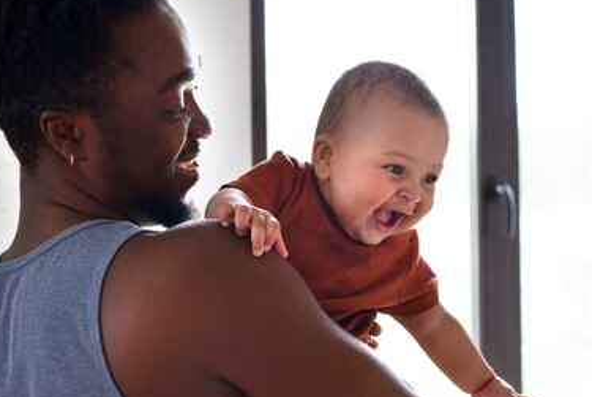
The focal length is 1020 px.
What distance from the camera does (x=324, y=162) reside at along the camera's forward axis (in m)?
1.41

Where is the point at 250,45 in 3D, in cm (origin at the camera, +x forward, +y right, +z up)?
(230, -10, 35)

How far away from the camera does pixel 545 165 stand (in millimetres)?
2868

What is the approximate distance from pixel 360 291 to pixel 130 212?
0.41 metres

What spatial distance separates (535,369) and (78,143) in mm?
2115

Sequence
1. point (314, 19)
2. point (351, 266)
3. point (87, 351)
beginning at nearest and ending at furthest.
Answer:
point (87, 351) < point (351, 266) < point (314, 19)

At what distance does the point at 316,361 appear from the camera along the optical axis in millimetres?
945

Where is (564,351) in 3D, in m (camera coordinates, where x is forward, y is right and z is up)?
(2.94, 0.77, -0.44)

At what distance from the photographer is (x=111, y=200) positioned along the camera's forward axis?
1065mm

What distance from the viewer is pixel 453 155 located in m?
2.73

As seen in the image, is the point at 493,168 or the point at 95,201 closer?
the point at 95,201

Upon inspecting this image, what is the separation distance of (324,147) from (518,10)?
60.9 inches

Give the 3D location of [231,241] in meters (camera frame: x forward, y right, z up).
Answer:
(0.95, -0.06, -0.04)

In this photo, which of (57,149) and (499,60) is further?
(499,60)

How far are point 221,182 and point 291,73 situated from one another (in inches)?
15.6

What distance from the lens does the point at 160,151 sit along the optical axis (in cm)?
105

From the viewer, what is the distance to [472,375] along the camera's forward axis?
1.54 meters

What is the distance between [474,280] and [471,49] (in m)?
0.61

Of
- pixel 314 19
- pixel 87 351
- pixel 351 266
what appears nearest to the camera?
pixel 87 351

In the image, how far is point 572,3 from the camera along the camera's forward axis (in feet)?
9.58

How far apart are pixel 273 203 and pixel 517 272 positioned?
1.54 meters

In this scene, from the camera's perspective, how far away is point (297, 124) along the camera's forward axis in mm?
2500
